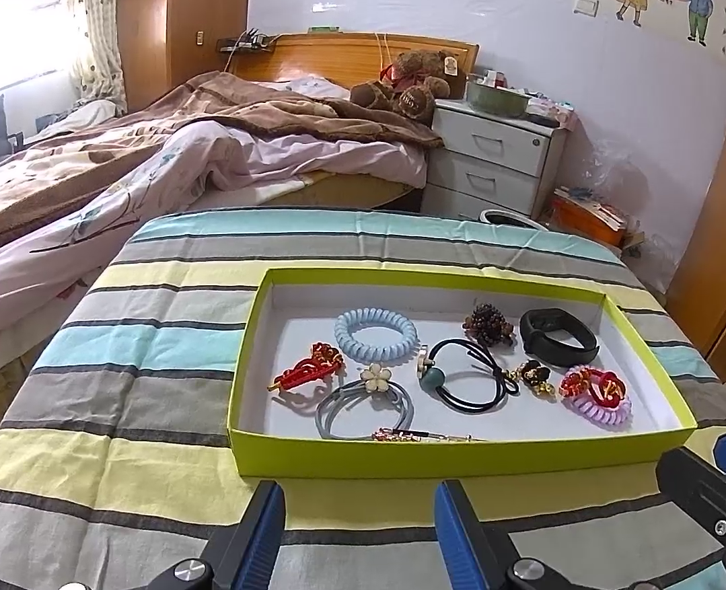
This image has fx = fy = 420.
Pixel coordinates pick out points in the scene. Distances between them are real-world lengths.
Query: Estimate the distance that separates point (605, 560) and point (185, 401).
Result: 9.8 in.
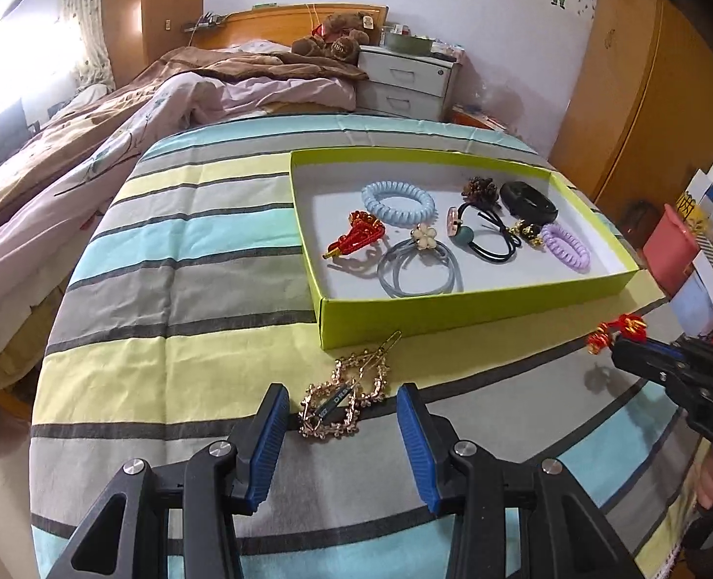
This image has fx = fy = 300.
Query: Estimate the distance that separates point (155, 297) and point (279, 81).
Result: 39.3 in.
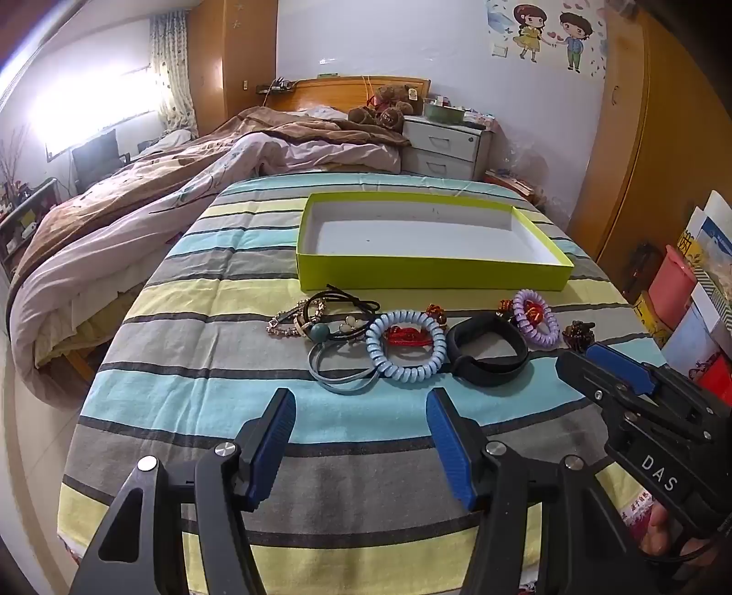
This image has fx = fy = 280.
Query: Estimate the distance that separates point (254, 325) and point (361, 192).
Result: 8.5 in.
